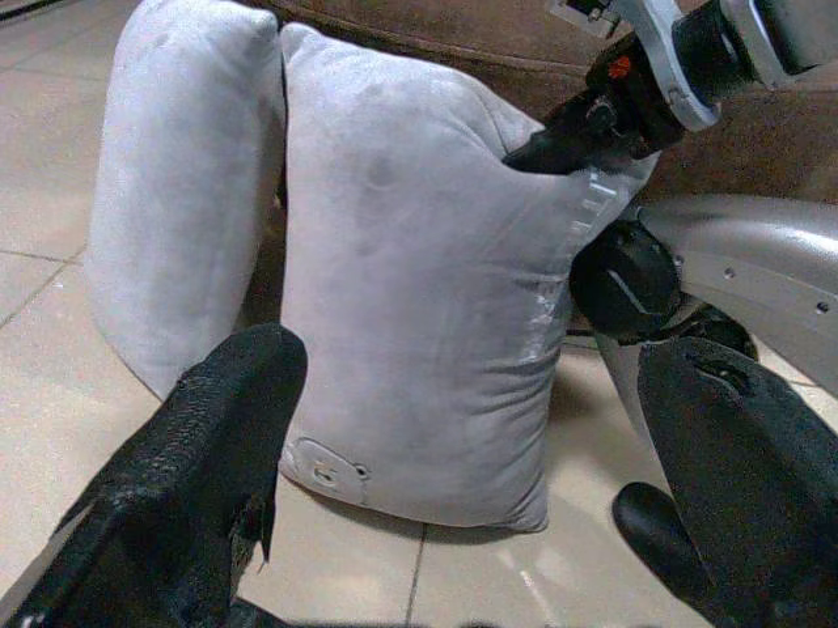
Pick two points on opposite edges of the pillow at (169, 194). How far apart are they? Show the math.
Real size ~ 18.0 cm
Opposite edges: (95, 185), (268, 208)
Size in pixels = sqrt((268 - 95)**2 + (208 - 185)**2) = 175 px
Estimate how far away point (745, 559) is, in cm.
7.3
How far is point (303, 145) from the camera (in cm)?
40.2
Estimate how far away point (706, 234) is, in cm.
33.3
